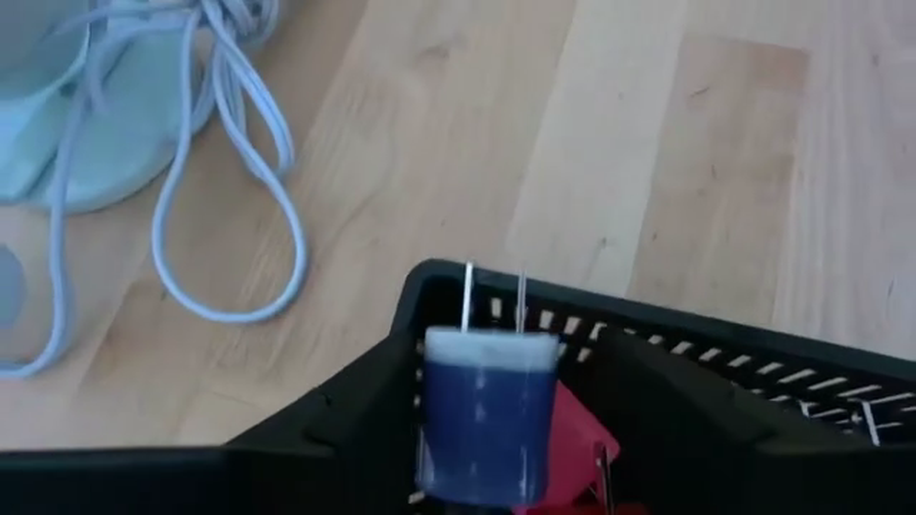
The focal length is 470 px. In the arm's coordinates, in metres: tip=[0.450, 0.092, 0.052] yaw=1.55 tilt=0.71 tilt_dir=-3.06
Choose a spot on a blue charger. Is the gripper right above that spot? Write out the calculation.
Blue charger: at (487, 415)
Where the gripper would land: (504, 343)
Gap right in the picture ≈ -0.004 m
Gap up in the picture ≈ -0.017 m
Picture right, in the arm's axes = (cos(yaw), sin(yaw)) = (cos(1.55), sin(1.55)) = (0.021, 1.000)
Picture up, in the arm's axes = (-sin(yaw), cos(yaw)) = (-1.000, 0.021)
Move = gap right × picture right + gap up × picture up = -0.004 × (0.021, 1.000) + (-0.017) × (-1.000, 0.021) = (0.017, -0.004) m
Target = tip + move = (0.450, 0.092) + (0.017, -0.004) = (0.467, 0.088) m
Distance to move = √(0.017² + (-0.004)²) = 0.017 m
Lined up (within 0.02 m)? 0.017 < 0.02, so yes
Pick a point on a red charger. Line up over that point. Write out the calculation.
Red charger: at (581, 428)
Where the gripper would land: (504, 343)
Gap right in the picture ≈ 0.019 m
Gap up in the picture ≈ -0.020 m
Picture right, in the arm's axes = (cos(yaw), sin(yaw)) = (cos(1.55), sin(1.55)) = (0.021, 1.000)
Picture up, in the arm's axes = (-sin(yaw), cos(yaw)) = (-1.000, 0.021)
Move = gap right × picture right + gap up × picture up = 0.019 × (0.021, 1.000) + (-0.020) × (-1.000, 0.021) = (0.020, 0.019) m
Target = tip + move = (0.450, 0.092) + (0.020, 0.019) = (0.470, 0.111) m
Distance to move = √(0.020² + 0.019²) = 0.028 m
Lined up to begin with (within 0.02 m)? 0.028 ≥ 0.02, so no
